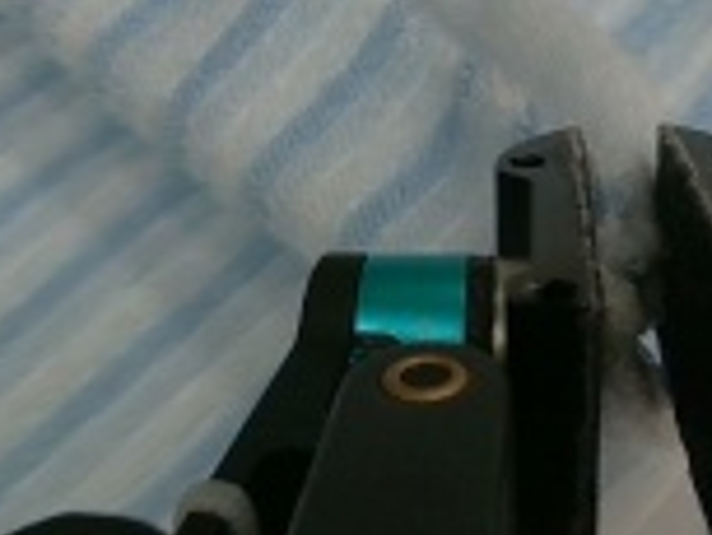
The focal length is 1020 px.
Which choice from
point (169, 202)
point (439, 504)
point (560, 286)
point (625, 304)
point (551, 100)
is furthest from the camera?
point (169, 202)

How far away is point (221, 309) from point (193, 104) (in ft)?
0.10

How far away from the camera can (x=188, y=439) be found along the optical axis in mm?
148

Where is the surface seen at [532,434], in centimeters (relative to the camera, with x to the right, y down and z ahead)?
(1.4, 1.3, 7.7)

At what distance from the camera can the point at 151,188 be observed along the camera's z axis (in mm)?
168

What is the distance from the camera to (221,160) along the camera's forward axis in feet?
0.48

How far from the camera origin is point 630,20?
170 mm

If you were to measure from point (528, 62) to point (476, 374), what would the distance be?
0.07 meters

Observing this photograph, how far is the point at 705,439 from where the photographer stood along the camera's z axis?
0.08 meters

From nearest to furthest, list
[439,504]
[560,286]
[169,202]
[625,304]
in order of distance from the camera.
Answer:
[439,504]
[560,286]
[625,304]
[169,202]

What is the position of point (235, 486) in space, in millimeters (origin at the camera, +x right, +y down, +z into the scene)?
(-7, 14, 69)

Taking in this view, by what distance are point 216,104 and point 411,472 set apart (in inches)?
3.79

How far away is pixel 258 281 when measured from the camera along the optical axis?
154mm

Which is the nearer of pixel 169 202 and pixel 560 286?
pixel 560 286

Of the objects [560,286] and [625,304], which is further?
[625,304]

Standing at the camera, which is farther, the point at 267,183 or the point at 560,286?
the point at 267,183

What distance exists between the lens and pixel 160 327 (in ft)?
0.52

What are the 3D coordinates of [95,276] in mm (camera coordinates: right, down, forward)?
(-39, 1, 163)

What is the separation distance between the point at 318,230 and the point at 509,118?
31 millimetres

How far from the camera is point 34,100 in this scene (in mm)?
182

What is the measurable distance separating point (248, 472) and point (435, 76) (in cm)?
7.4

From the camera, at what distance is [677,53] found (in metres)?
0.17
